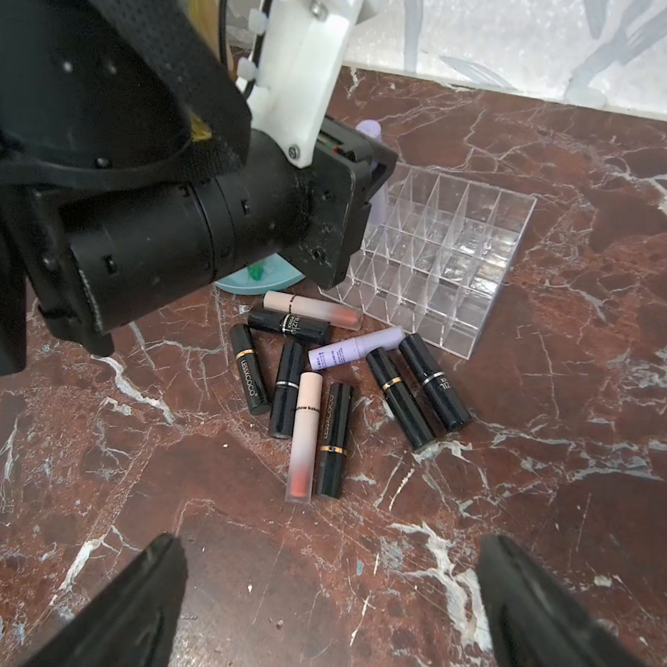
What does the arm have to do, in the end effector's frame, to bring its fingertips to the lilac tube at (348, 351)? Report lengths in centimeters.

Right by 1.3 cm, down by 6.2 cm and forward by 21.2 cm

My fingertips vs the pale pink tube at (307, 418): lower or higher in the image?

Lower

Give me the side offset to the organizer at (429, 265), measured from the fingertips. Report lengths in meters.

Right by 0.084 m

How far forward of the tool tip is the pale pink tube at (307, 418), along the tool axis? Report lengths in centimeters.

About 17.2 cm

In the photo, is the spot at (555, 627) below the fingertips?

Yes

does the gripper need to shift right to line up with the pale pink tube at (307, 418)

No

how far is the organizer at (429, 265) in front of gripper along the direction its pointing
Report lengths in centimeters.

About 25.5 cm

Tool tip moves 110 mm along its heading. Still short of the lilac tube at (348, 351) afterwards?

Yes

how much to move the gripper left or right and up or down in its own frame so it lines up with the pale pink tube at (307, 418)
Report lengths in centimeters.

Left by 2.0 cm and down by 9.6 cm

